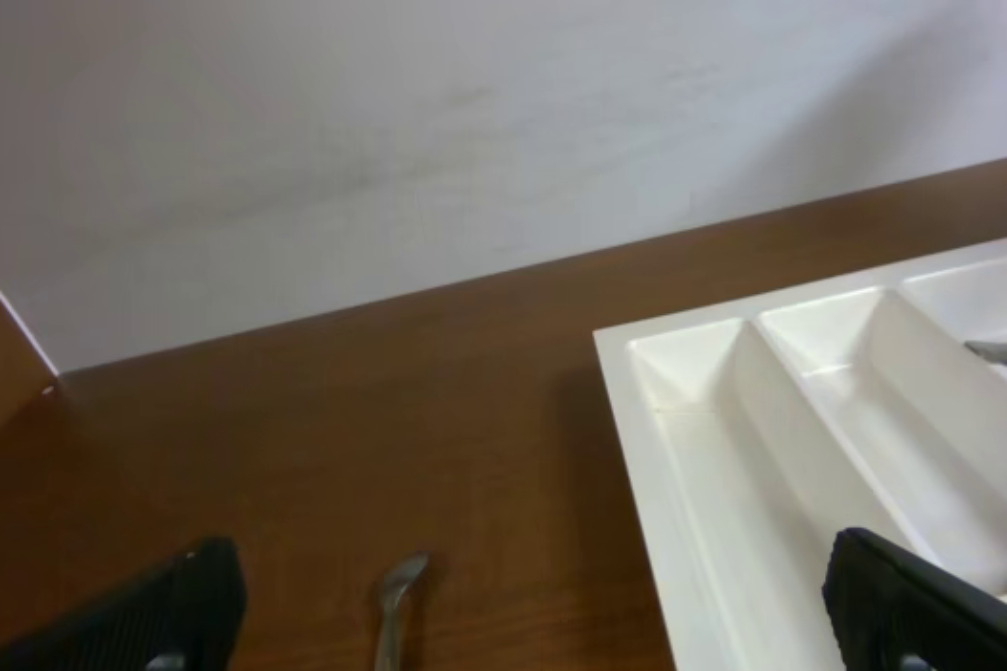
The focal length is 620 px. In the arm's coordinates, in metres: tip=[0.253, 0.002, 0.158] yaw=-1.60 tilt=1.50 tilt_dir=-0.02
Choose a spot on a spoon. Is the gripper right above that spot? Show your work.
Spoon: pixel (398, 580)
Spot straight below the gripper: below the image
Gap right in the image ~ -0.109 m
Gap up in the image ~ 0.147 m
Image right, in the arm's axes = (cos(yaw), sin(yaw)) = (cos(-1.60), sin(-1.60)) = (-0.029, -1.000)
Image up, in the arm's axes = (-sin(yaw), cos(yaw)) = (1.000, -0.029)
Move = gap right * image right + gap up * image up = -0.109 * (-0.029, -1.000) + 0.147 * (1.000, -0.029) = (0.150, 0.105) m
Target = tip + move = (0.253, 0.002) + (0.150, 0.105) = (0.403, 0.107) m
Distance to move = sqrt(0.150**2 + 0.105**2) = 0.183 m
Lined up (within 0.02 m)? 0.183 >= 0.02, so no
